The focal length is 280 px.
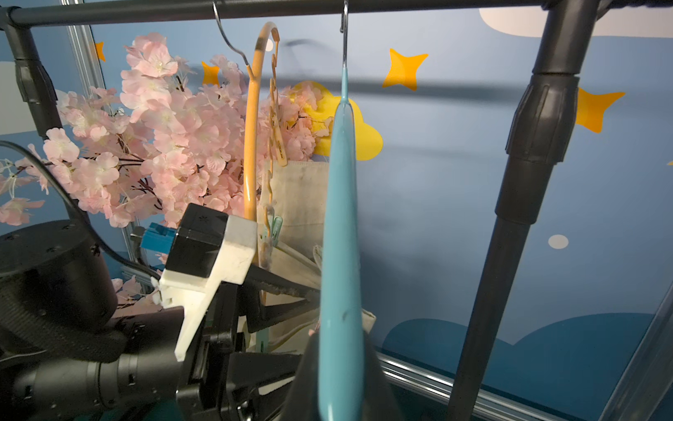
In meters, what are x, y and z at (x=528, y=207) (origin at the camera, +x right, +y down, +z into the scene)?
(0.128, -0.002, 0.187)

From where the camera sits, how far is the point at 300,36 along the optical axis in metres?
0.470

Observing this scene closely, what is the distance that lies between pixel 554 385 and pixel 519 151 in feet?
1.916

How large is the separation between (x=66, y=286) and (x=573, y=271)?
625 millimetres

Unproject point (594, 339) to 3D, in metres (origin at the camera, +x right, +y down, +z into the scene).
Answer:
(0.437, 0.203, 0.490)

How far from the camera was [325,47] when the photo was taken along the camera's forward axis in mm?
462

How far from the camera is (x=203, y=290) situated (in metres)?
0.175

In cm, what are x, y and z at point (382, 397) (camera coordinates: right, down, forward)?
(1.2, 4.4, 7.3)

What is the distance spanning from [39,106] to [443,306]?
28.35 inches

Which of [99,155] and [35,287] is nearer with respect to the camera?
[35,287]

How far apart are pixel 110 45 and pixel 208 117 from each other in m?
0.576

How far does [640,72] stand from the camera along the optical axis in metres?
0.349

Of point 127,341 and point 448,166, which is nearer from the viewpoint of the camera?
point 127,341

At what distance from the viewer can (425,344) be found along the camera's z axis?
2.058ft

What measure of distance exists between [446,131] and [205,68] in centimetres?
50.0

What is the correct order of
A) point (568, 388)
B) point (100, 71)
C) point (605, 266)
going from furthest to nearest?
point (100, 71)
point (568, 388)
point (605, 266)

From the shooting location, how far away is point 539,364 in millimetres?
544

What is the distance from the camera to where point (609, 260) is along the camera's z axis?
43.8 cm

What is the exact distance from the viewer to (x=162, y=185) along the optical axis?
41.8 cm

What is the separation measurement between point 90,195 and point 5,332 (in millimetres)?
256

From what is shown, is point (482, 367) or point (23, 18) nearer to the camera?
point (482, 367)

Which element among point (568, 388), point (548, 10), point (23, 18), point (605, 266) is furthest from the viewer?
point (568, 388)

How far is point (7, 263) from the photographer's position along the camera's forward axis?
0.157 m
